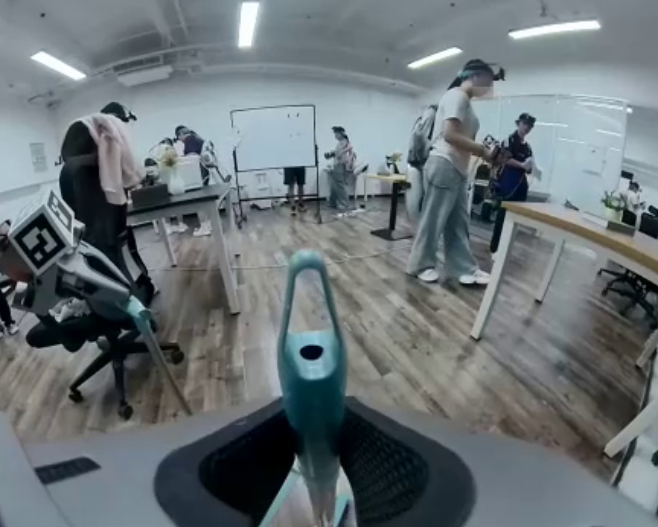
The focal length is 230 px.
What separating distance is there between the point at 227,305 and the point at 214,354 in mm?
482

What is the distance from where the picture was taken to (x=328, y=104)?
4.462 m

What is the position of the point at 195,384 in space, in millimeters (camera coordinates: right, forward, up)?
(-633, 905, -564)

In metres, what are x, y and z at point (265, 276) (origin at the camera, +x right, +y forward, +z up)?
(-0.537, 1.910, -0.106)

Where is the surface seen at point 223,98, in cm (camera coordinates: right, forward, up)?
(-198.9, 373.4, 322.2)

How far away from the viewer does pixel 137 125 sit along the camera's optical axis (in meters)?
3.304

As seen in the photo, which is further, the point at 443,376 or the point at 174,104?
the point at 174,104

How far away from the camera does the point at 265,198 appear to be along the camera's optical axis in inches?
173.18

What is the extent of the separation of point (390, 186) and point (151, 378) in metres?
6.144

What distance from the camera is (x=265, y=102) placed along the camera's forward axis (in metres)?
4.048

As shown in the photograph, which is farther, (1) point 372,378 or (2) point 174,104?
(2) point 174,104

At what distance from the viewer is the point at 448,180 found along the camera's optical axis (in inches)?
55.11

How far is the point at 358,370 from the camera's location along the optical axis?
1.004 m

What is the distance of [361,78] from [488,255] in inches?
175.67

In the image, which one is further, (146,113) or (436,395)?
(146,113)

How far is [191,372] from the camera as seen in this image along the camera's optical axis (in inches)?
38.22

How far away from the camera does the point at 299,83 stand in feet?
13.510

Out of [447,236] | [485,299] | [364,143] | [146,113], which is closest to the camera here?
[485,299]

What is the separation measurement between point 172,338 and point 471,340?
69.42 inches

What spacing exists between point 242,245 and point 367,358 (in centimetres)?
213.2

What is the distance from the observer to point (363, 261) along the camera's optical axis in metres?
2.156

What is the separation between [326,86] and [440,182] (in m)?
4.418

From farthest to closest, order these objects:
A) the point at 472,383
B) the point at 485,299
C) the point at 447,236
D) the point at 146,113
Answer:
1. the point at 146,113
2. the point at 447,236
3. the point at 485,299
4. the point at 472,383
